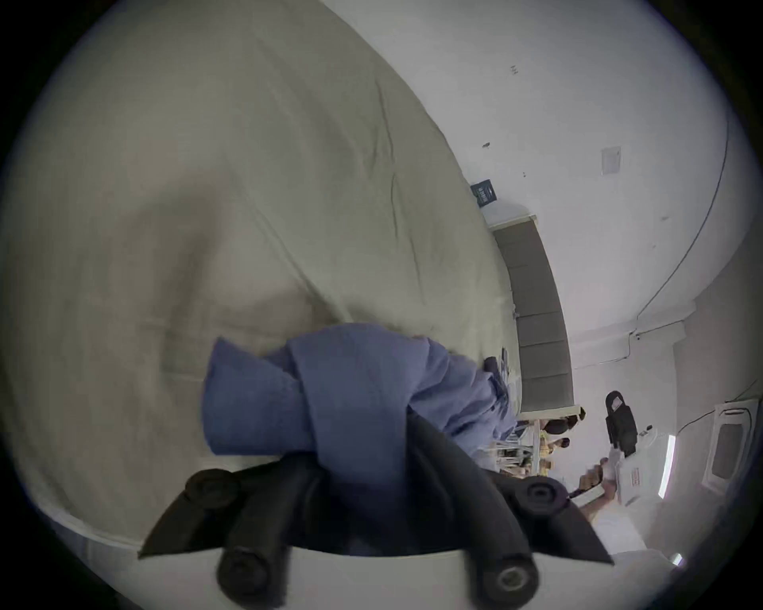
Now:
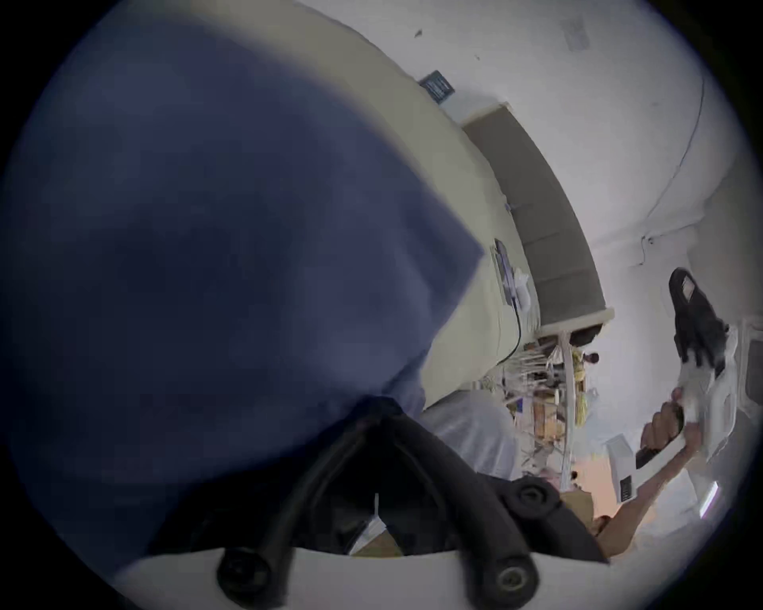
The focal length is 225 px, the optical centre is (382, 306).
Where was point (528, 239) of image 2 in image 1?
[523, 343]
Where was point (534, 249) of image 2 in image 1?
[526, 352]
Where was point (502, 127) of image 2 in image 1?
[524, 237]
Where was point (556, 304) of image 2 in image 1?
[535, 397]
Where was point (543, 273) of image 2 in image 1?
[529, 372]
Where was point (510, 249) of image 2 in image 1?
[510, 353]
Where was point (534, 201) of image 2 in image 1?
[535, 313]
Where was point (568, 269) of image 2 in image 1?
[549, 371]
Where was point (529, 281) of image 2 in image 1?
[518, 379]
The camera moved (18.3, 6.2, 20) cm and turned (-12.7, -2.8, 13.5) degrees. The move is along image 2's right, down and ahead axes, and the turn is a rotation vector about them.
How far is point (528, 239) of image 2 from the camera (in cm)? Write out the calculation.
Same point in image 1: (523, 343)
Lens distortion: too large to triangulate
Depth by eye ≈ 74.9 cm
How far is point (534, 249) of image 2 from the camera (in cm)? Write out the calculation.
Same point in image 1: (526, 352)
Lens distortion: too large to triangulate
Depth by eye ≈ 73.4 cm
